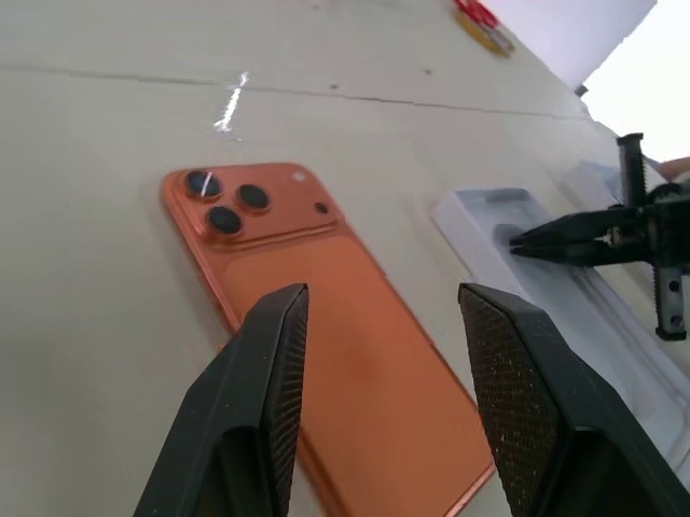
(1) Based on this photo, what's the distance between the spot at pixel (643, 400) and the spot at pixel (460, 254) (cm)? Reply in plain English.
Solution: Straight-line distance, the spot at pixel (643, 400) to the spot at pixel (460, 254): 13.6 cm.
(2) depth from camera for the spot at pixel (460, 254)
Answer in cm. Reply in plain English.
Solution: As far as I can tell, the spot at pixel (460, 254) is 25.2 cm from the camera.
(3) Quick one: depth of the spot at pixel (643, 400) (cm)? Reply in plain English.
Solution: In this image, the depth of the spot at pixel (643, 400) is roughly 24.7 cm.
(4) Between the spot at pixel (554, 332) and the spot at pixel (244, 249), how far is it (cm)? Reply in plain English.
Solution: Straight-line distance, the spot at pixel (244, 249) to the spot at pixel (554, 332): 12.2 cm.
(5) In this picture, how far from the camera is the spot at pixel (522, 361) (cm)? Reply in plain English.
Solution: As far as I can tell, the spot at pixel (522, 361) is 6.9 cm from the camera.
(6) Is the distance from the camera to the spot at pixel (619, 308) greater than the distance to the spot at pixel (244, 249)?
Solution: yes
(7) Let me know the depth of the spot at pixel (582, 324). Answer in cm. Reply in plain English.
Solution: From the viewpoint of this photo, the spot at pixel (582, 324) is 26.5 cm away.
